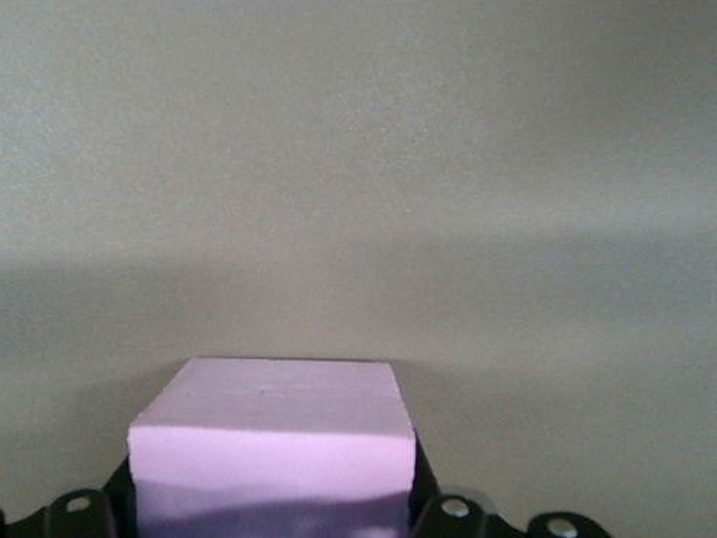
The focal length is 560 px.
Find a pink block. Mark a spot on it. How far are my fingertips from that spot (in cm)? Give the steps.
Where the fingertips would meet: at (282, 468), depth ≈ 16.4 cm
Pink block: at (273, 466), depth ≈ 12.0 cm
Ahead = object depth − fingertip depth = 12.0 − 16.4 = -4.4 cm
Right of the fingertips ≈ 0.1 cm
Down from the fingertips ≈ -1.7 cm
Distance = √(ahead² + right² + down²) = √((-4.4)² + 0.1² + (-1.7)²) = 4.7 cm
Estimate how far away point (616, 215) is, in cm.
18.8
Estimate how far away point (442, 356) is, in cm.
18.6
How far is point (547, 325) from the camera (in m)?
0.189
